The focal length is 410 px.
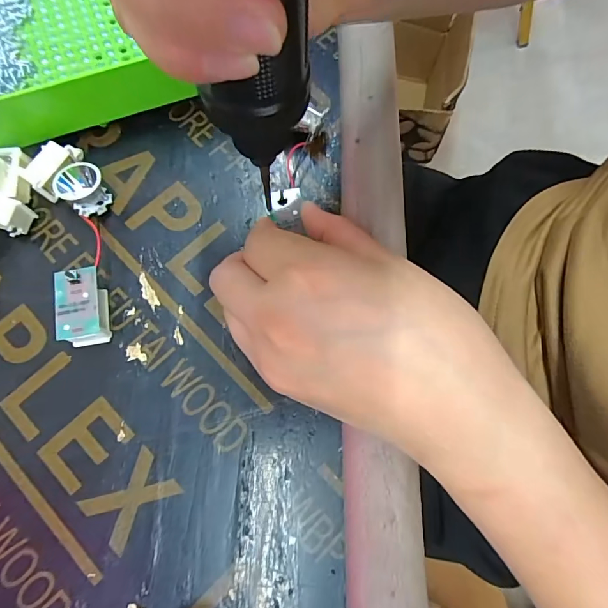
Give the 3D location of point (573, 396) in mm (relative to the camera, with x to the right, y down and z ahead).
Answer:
(149, 52, 227)

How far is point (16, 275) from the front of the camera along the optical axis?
0.206 meters

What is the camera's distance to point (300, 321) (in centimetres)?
13.5

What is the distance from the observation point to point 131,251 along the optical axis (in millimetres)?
211

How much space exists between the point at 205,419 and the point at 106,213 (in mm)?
119

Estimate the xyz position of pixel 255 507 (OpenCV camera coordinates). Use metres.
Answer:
(-0.021, 0.090, 0.180)

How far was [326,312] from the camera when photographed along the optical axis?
13.3 cm

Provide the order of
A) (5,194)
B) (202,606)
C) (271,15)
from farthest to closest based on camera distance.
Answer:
(5,194) > (202,606) > (271,15)

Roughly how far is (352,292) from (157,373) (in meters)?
0.112

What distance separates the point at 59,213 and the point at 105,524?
0.504 feet

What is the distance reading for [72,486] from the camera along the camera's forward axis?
0.181 metres

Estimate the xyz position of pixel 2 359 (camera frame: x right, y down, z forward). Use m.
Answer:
(-0.143, 0.026, 0.195)

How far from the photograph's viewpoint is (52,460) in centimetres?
18.3

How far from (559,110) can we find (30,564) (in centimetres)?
140.1

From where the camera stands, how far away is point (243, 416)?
0.623ft

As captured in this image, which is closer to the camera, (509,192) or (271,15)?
(271,15)

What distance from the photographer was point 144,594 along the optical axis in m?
0.170

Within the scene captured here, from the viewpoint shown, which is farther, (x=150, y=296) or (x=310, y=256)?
(x=150, y=296)

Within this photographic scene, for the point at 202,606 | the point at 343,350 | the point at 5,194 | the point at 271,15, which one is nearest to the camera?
the point at 271,15

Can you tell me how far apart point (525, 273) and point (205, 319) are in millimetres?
205

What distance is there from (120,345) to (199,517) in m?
0.087

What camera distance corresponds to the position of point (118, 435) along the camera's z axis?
0.186 metres

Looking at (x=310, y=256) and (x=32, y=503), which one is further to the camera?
(x=32, y=503)
